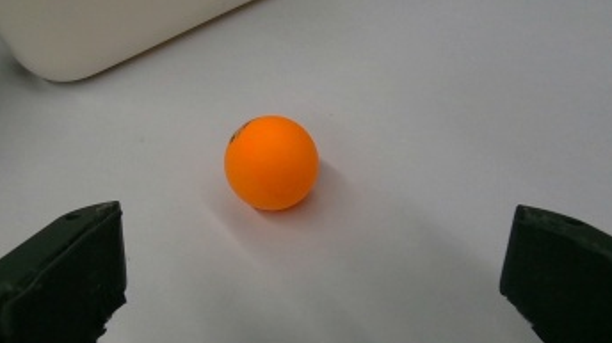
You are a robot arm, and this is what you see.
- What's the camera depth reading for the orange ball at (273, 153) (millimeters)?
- 151 millimetres.
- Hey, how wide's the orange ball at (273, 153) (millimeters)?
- 38 millimetres.
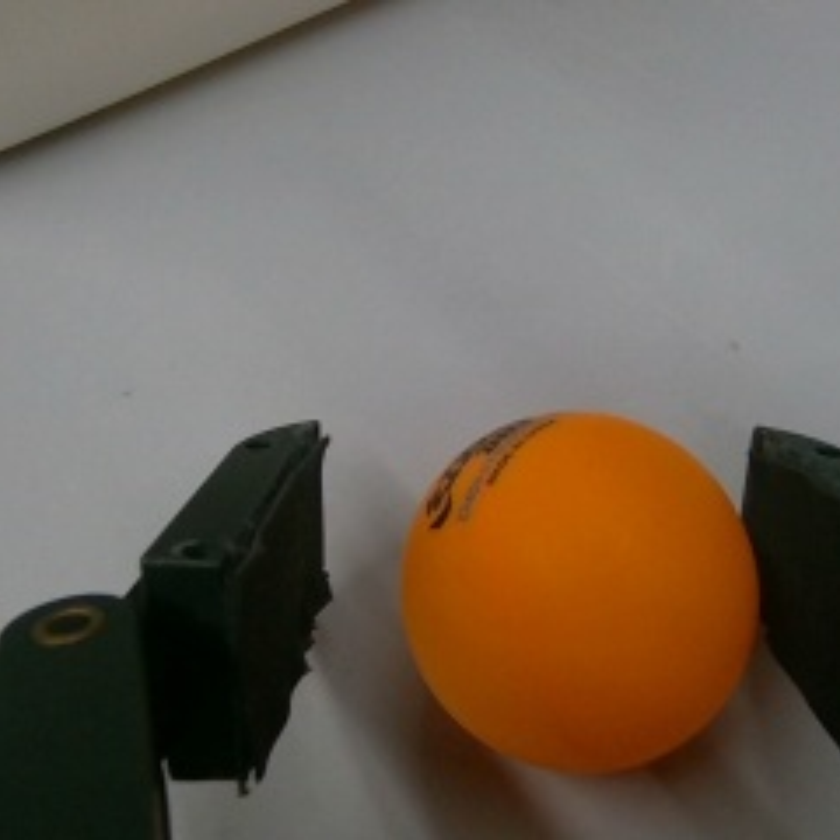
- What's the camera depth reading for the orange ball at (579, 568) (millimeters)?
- 73 millimetres.
